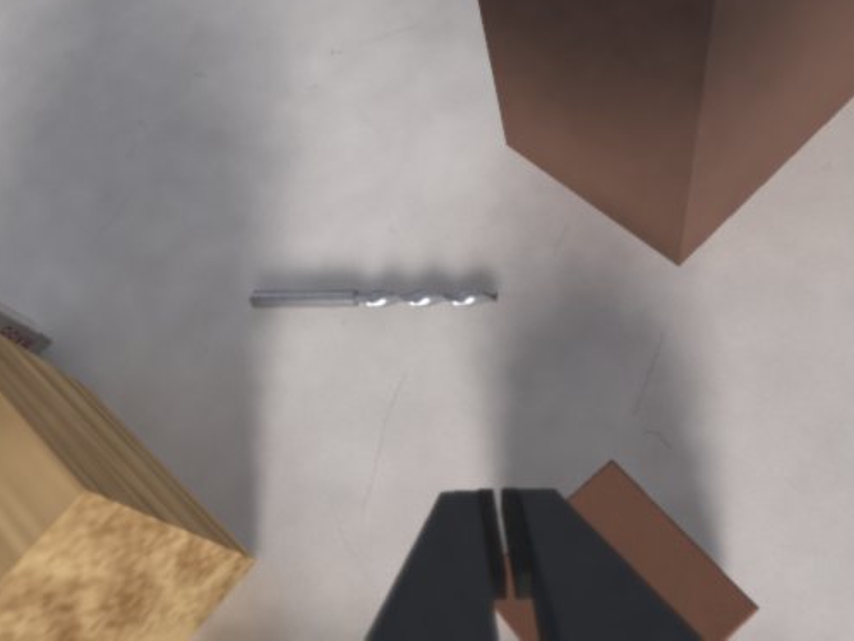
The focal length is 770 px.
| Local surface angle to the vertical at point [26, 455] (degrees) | 90 deg |
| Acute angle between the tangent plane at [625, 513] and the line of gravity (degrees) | 90 deg |
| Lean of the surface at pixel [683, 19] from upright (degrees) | 0 deg |
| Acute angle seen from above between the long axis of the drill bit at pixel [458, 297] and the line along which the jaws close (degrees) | 7 deg |
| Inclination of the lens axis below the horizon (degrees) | 61 deg |
